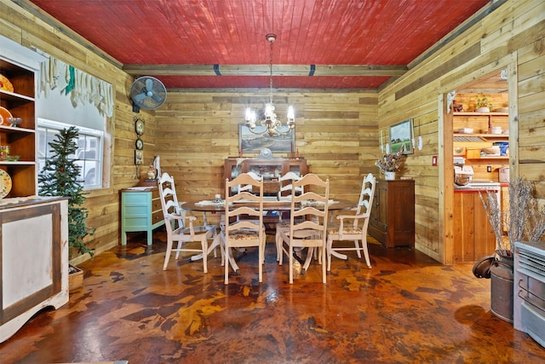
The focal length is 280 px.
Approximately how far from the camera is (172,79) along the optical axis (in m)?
4.76

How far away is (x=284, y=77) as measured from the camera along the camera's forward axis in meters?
4.64

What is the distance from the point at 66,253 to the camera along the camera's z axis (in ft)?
7.69

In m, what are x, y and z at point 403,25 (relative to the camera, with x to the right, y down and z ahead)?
(1.40, -1.67, 2.98)

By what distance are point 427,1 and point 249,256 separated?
10.9ft

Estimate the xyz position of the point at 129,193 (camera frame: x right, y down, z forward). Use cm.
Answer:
(-209, 17, 410)

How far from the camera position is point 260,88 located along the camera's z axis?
5.28 metres

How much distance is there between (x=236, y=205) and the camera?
3107mm

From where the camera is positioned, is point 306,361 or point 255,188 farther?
point 255,188

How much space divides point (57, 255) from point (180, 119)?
353 centimetres

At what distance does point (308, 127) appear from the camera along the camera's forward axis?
17.4 ft

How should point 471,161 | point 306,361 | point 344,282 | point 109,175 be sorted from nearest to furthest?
1. point 306,361
2. point 344,282
3. point 109,175
4. point 471,161

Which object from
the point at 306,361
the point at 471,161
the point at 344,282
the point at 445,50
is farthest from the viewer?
the point at 471,161

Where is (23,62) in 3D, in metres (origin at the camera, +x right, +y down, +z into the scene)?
(-1.94, -0.93, 2.17)

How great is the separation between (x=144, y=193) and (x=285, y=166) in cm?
231

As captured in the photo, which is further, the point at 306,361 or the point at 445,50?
the point at 445,50

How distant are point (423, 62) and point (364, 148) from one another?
1.90 meters

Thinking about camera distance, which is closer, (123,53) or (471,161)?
(123,53)

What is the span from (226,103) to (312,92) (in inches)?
65.3

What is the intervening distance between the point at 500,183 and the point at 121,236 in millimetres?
5699

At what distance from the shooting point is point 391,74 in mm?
4301

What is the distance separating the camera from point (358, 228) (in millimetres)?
3252

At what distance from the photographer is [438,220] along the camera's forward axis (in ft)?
11.3
